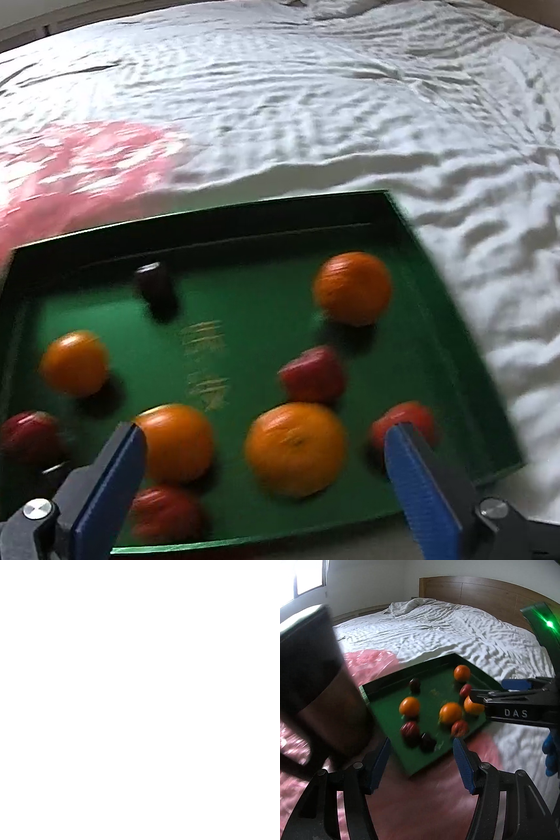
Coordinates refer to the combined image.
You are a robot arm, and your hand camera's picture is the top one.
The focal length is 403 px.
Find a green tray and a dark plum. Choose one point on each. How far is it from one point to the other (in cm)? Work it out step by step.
Green tray: pixel (467, 353), depth ≈ 21.3 cm
Dark plum: pixel (155, 280), depth ≈ 25.3 cm
Offset across the image ≈ 19.5 cm
Depth offset = 25.3 − 21.3 = 4.0 cm
Straight-line distance = √(offset across the image² + depth offset²) = √(19.5² + 4.0²) = 19.9 cm
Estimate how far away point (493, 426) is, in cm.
19.0
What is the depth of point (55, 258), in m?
0.278
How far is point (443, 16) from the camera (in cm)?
65.7
